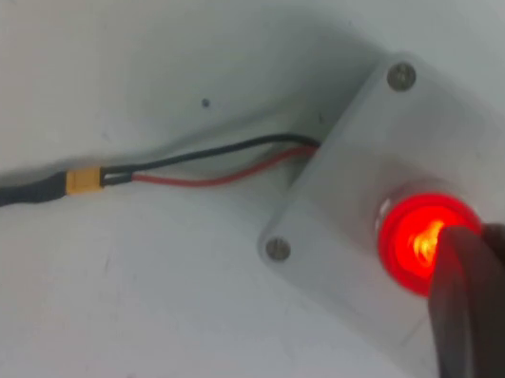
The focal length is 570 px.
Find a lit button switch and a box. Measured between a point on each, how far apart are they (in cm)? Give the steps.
Lit button switch: at (410, 241), depth ≈ 14.7 cm
Box: at (355, 164), depth ≈ 16.3 cm
Difference in the image plane ≈ 2.2 cm
Depth difference = 16.3 − 14.7 = 1.6 cm
Total distance = √(difference in the image plane² + depth difference²) = √(2.2² + 1.6²) = 2.7 cm
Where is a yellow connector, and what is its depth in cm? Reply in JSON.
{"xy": [83, 182], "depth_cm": 24.9}
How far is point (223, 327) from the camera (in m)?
0.250
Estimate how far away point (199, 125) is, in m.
0.241
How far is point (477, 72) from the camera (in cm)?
21.6
